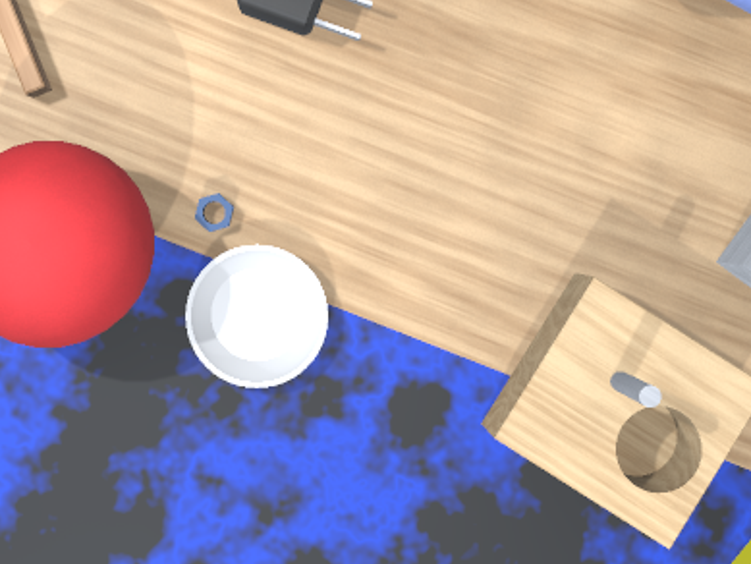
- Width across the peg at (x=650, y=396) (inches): 0.3
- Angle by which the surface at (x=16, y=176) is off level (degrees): 41
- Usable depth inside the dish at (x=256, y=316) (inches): 0.3
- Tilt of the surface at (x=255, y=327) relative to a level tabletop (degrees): 0
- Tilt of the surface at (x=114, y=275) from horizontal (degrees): 52
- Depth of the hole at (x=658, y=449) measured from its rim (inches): 1.0
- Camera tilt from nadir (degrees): 5
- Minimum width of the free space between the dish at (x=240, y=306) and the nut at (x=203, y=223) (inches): 0.3
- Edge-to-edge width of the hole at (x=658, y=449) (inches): 1.2
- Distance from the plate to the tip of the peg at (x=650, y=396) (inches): 1.3
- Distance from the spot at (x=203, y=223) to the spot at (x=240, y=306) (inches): 1.3
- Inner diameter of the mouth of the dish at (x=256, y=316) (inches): 1.9
